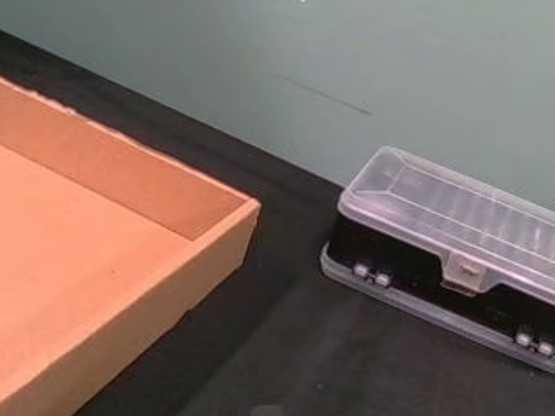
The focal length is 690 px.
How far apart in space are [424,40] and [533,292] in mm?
398

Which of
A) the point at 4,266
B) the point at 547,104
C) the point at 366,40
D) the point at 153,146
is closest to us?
the point at 4,266

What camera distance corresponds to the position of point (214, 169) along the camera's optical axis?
17.56 inches

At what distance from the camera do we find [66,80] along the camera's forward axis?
0.499 meters

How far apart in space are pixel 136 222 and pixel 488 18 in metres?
0.423

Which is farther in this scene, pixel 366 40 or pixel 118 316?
pixel 366 40

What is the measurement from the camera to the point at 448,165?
2.334 feet

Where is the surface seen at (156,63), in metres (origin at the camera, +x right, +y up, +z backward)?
(-0.140, 0.172, -0.828)

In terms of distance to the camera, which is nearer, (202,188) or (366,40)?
(202,188)

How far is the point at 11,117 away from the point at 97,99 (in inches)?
3.73

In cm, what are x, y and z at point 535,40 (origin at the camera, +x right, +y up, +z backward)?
(24.4, 16.0, -62.0)

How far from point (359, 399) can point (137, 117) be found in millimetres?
262

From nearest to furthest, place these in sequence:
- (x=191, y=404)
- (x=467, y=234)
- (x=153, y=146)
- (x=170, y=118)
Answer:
1. (x=191, y=404)
2. (x=467, y=234)
3. (x=153, y=146)
4. (x=170, y=118)

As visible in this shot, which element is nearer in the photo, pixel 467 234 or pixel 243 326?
pixel 243 326

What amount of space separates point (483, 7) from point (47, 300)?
49.3 centimetres

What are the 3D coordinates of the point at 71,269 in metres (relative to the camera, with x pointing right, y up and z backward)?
(-0.094, -0.028, -0.332)

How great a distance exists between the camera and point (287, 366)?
0.313m

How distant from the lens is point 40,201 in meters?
0.371

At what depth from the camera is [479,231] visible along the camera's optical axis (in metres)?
0.361

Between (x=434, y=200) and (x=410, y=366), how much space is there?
9.8cm

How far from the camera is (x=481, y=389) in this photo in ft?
1.078

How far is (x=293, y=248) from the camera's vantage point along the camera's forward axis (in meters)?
0.394

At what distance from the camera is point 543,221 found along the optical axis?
1.273 ft
